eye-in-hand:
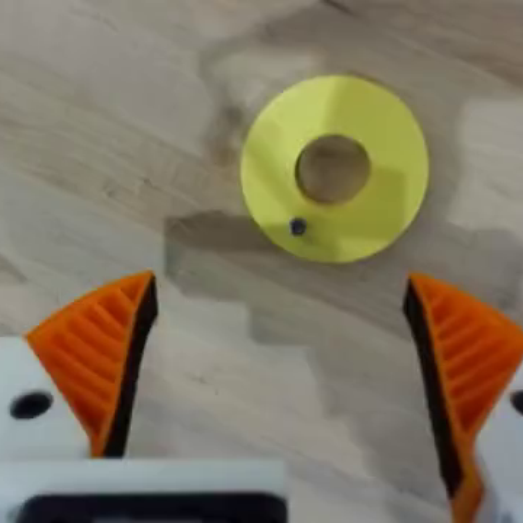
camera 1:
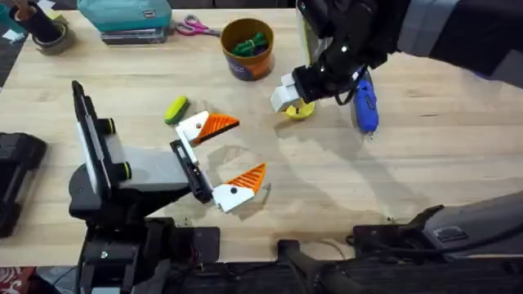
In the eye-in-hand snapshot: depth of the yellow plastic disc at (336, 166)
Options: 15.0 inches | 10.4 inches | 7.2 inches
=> 10.4 inches
